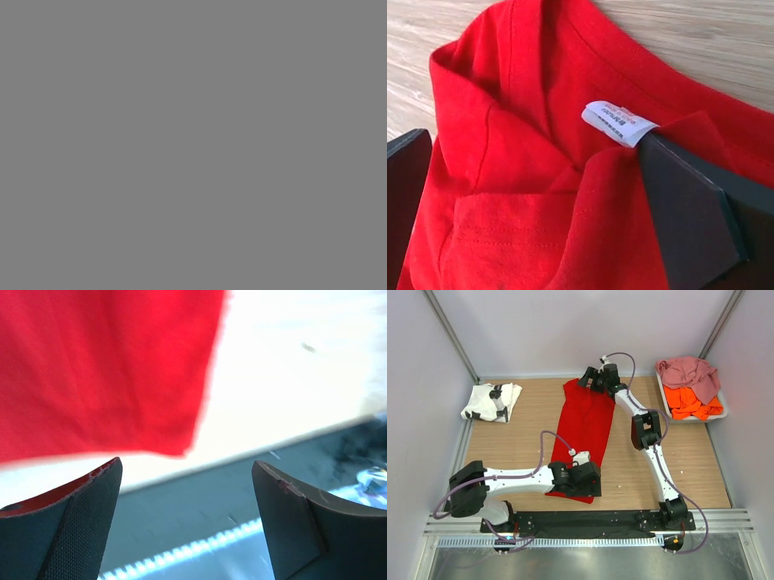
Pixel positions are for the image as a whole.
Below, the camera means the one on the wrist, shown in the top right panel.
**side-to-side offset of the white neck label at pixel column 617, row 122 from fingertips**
It's 1.3 in to the right.

